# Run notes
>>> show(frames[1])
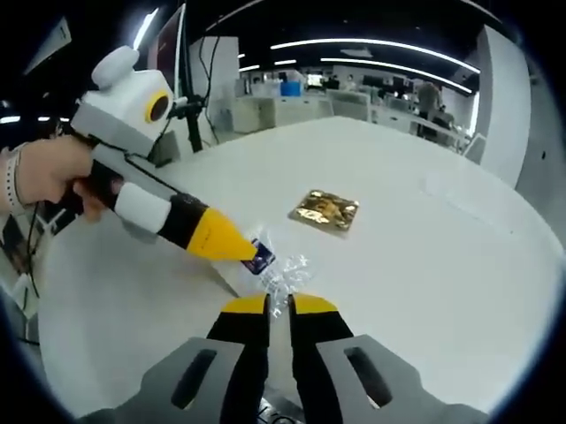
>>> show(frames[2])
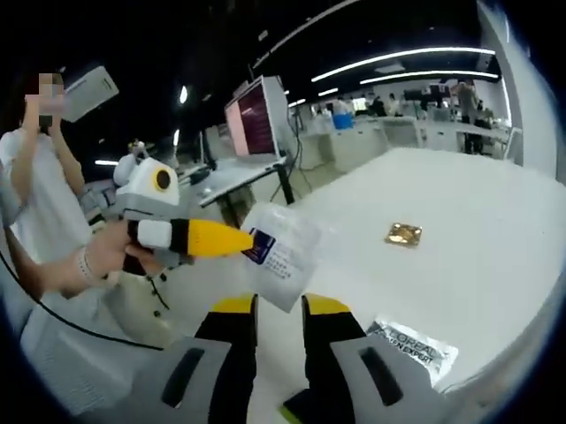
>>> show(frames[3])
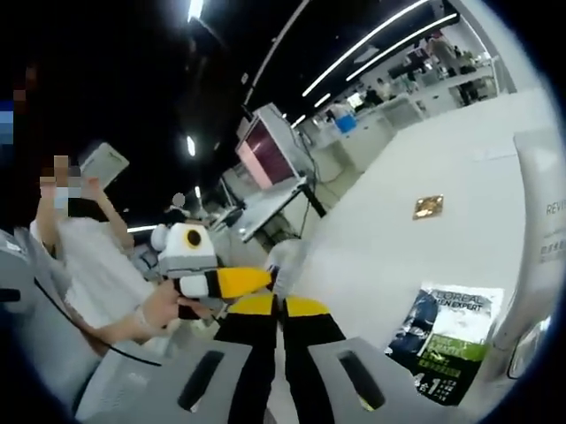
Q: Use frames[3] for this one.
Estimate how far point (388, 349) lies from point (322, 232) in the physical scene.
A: About 38.1 cm
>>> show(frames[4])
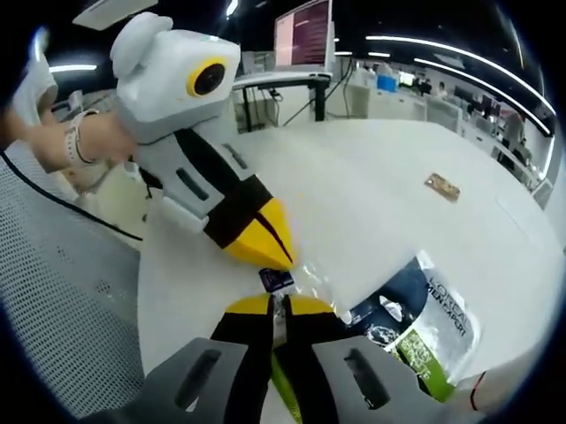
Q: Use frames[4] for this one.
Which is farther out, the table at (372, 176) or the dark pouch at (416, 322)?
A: The table
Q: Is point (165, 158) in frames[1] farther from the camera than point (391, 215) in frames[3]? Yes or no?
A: Yes
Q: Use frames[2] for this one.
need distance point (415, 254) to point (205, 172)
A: About 71.1 cm
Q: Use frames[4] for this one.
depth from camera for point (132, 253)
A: About 15.5 cm
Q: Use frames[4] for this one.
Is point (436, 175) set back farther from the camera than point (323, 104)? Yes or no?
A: No
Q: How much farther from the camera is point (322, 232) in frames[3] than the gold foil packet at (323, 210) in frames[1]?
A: 30.4 cm
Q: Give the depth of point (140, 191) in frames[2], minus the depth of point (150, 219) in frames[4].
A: -4.5 cm
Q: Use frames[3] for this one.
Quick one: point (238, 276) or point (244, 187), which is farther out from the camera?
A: Point (244, 187)
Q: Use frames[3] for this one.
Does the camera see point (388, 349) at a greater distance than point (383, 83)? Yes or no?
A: No
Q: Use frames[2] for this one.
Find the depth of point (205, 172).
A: About 68.3 cm
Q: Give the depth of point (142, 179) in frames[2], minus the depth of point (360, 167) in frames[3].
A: -256.5 cm
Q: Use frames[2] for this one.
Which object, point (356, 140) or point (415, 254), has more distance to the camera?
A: Point (356, 140)
